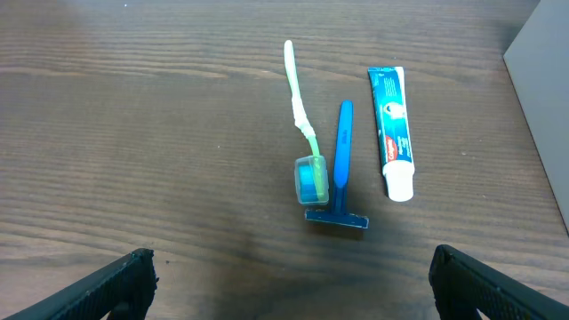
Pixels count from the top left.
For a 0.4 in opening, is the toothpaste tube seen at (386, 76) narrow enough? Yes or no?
no
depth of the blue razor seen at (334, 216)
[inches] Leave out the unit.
7.7
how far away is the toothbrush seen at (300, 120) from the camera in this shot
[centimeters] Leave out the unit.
25.1
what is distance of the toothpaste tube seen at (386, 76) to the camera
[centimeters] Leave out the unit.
25.6
